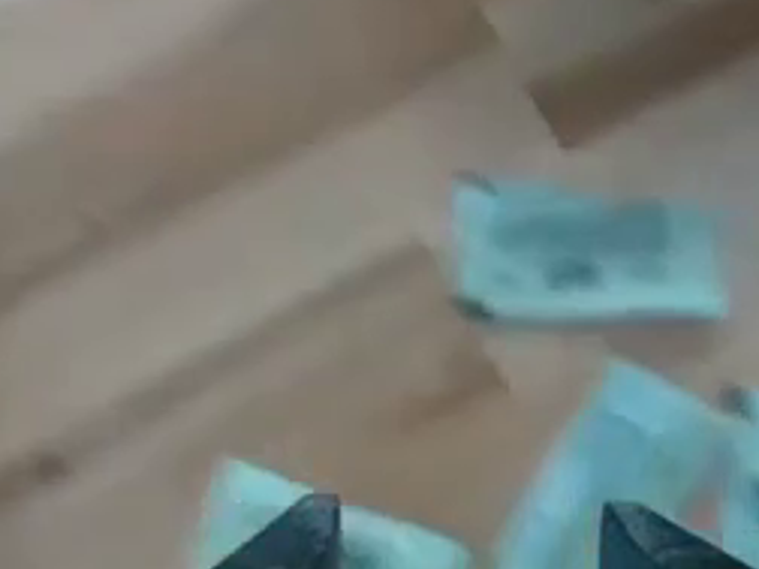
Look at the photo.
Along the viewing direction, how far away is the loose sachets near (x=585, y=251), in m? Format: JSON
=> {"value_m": 0.24}
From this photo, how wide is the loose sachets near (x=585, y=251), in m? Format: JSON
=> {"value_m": 0.03}
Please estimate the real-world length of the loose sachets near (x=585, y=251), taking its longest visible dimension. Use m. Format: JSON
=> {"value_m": 0.07}
